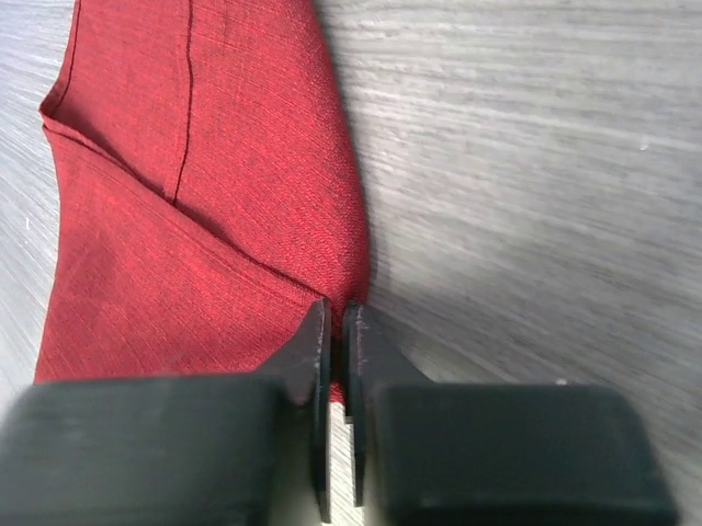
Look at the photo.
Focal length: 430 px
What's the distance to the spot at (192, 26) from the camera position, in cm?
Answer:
approximately 20.7 centimetres
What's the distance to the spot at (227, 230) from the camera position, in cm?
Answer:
approximately 19.5 centimetres
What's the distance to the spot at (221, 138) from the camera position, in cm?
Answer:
approximately 19.6 centimetres
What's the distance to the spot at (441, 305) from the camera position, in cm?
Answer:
approximately 13.7 centimetres
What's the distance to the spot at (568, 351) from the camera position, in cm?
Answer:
approximately 11.5 centimetres
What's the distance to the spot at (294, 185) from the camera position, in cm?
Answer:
approximately 16.6 centimetres
